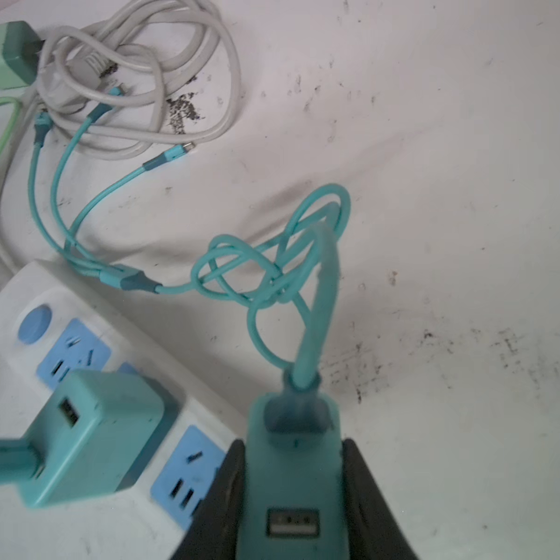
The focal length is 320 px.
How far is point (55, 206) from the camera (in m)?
0.231
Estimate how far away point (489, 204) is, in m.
0.181
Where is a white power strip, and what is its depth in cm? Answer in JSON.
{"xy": [47, 283], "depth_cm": 18.7}
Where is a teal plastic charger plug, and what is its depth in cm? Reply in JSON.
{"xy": [72, 459], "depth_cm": 10.8}
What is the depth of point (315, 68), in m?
0.228
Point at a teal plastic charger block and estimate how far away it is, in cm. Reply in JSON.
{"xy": [91, 430], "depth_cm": 10.9}
